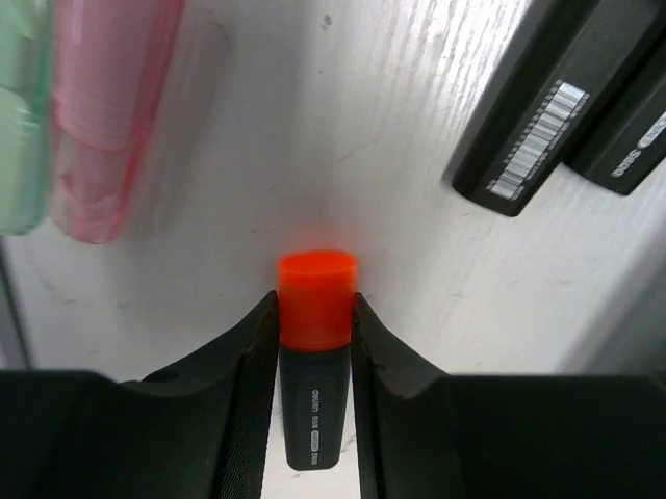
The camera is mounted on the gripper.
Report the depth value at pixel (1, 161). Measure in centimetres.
11.7 cm.

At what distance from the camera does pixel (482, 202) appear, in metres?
0.120 m.

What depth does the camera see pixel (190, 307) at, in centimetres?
15.6 cm.

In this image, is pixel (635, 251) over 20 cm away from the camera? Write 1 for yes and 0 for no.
0

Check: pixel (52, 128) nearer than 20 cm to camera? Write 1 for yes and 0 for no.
1

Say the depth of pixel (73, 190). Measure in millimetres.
123 mm.

